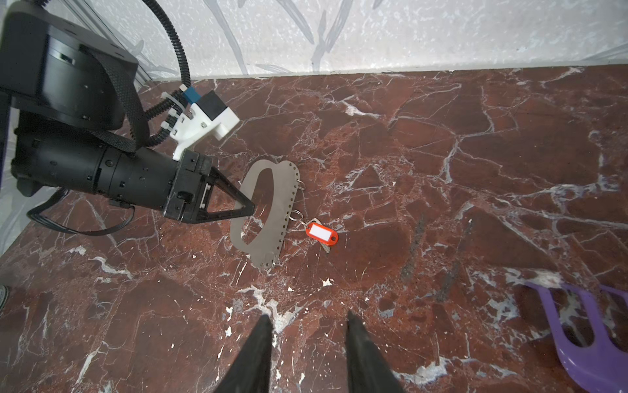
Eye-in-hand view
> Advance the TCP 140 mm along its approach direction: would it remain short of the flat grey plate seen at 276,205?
Yes.
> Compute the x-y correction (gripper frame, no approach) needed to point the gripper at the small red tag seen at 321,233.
Right: 2.5 cm / down: 9.6 cm.
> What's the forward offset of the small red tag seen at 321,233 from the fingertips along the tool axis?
19.9 cm.
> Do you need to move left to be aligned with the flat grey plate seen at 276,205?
Yes.
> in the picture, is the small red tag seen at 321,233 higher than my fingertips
Yes.
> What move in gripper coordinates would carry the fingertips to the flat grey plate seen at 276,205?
Left: 4.5 cm / down: 8.6 cm / forward: 25.8 cm.
